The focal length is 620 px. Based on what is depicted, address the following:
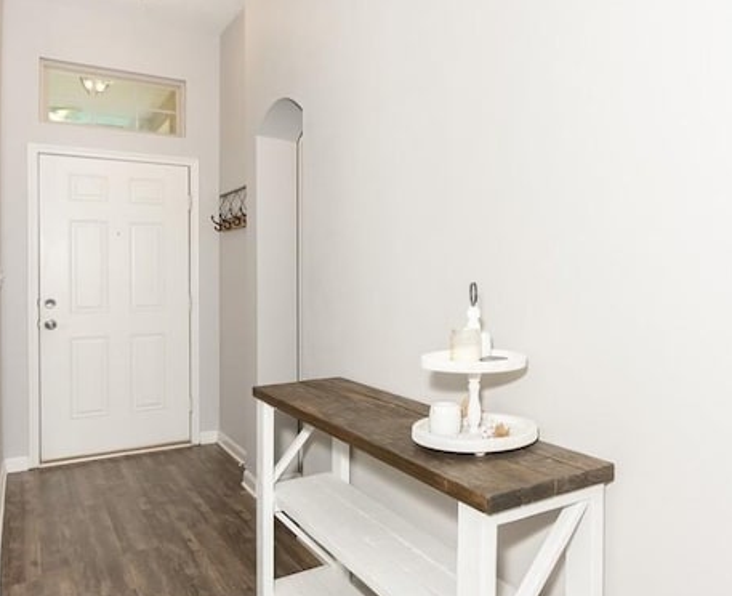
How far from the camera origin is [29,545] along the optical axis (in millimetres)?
2886

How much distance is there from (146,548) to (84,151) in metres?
2.50

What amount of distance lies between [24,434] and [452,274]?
3255 mm

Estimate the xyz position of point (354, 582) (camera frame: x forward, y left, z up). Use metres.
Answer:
(2.40, 0.04, -1.06)

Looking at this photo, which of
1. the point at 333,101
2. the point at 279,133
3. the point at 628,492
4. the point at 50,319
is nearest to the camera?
the point at 628,492

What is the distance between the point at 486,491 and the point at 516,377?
50cm

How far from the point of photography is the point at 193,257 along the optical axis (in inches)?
172

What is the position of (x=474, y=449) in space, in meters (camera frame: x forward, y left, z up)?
(1.45, -0.25, -0.34)

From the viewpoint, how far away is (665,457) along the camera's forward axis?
4.24 feet

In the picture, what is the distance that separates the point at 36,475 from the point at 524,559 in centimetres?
324

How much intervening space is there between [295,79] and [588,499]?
2213 mm

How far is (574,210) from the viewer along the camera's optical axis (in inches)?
57.1

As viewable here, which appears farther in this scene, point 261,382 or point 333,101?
point 261,382

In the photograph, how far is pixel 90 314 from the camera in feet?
13.4

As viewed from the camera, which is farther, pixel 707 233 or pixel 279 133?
pixel 279 133

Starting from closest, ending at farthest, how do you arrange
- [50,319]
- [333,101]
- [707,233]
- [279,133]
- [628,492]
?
[707,233] < [628,492] < [333,101] < [279,133] < [50,319]

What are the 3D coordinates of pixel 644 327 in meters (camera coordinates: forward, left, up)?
(1.31, -0.58, -0.06)

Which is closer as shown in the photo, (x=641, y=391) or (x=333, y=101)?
(x=641, y=391)

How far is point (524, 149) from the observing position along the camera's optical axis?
1.58 m

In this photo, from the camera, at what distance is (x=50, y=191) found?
390cm

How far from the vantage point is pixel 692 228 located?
3.93 ft

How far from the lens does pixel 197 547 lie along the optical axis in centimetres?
286

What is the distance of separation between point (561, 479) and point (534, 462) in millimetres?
104
